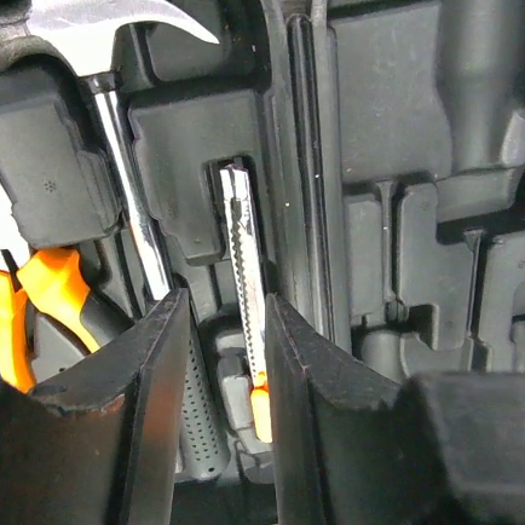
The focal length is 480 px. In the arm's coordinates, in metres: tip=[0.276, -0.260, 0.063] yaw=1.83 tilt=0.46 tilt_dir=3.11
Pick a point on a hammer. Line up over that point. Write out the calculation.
Hammer: at (104, 17)
Spot straight below the gripper: (216, 268)
Offset right in the picture ≈ -0.030 m
Offset up in the picture ≈ 0.080 m
Picture right, in the arm's axes = (cos(yaw), sin(yaw)) = (cos(1.83), sin(1.83)) = (-0.256, 0.967)
Picture up, in the arm's axes = (-sin(yaw), cos(yaw)) = (-0.967, -0.256)
Move = offset right × picture right + offset up × picture up = -0.030 × (-0.256, 0.967) + 0.080 × (-0.967, -0.256) = (-0.070, -0.049) m
Target = tip + move = (0.276, -0.260) + (-0.070, -0.049) = (0.206, -0.309) m
Distance to move = √((-0.070)² + (-0.049)²) = 0.085 m
Lined up already (within 0.02 m)? 0.085 ≥ 0.02, so no
